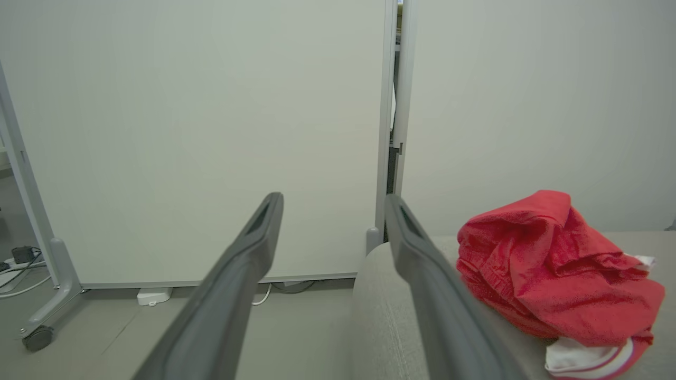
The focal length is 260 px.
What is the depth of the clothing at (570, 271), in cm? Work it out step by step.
Real size ≈ 12.5 cm
Endpoints: (515, 326), (606, 238)
Size in pixels = √((606 - 515)² + (326 - 238)²) = 127 px
Depth = focal length × real size / size in pixels = 260 × 12.5 / 127 = 25.6 cm
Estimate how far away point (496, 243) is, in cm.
28.9
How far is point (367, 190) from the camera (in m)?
0.753
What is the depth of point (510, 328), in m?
0.283
